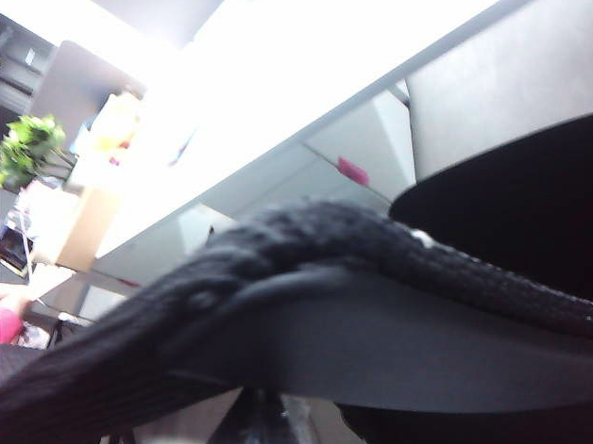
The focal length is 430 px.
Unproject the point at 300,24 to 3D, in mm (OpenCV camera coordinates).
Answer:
(8, -355, 773)

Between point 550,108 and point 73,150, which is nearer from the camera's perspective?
point 550,108

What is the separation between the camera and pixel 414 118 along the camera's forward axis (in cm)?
164.9

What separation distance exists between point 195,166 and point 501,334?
2.748 ft

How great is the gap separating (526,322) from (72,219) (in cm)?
149.1

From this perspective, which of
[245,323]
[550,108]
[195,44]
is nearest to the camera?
[245,323]

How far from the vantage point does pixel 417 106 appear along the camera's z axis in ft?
5.468

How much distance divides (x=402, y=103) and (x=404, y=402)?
5.550ft

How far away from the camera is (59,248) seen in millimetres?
1336

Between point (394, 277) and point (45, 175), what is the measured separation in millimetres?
1729

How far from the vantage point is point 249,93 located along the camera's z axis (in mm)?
825

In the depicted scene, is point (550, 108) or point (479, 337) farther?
point (550, 108)

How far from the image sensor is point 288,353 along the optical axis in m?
0.081

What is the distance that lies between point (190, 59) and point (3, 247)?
66.07 inches

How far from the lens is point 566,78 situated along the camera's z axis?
1228mm

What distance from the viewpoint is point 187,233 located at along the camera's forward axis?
237.7cm

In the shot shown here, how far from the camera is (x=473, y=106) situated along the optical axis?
144.8 centimetres

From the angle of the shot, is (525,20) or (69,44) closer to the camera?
(525,20)

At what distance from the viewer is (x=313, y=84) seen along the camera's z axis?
24.65 inches

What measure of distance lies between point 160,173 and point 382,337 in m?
1.083

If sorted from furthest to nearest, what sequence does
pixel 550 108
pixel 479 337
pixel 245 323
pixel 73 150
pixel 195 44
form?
pixel 73 150 > pixel 195 44 > pixel 550 108 > pixel 479 337 > pixel 245 323

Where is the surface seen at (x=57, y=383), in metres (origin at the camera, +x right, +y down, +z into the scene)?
(-0.043, 0.029, 0.079)

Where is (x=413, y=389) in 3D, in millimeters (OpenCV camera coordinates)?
(28, 40, 102)
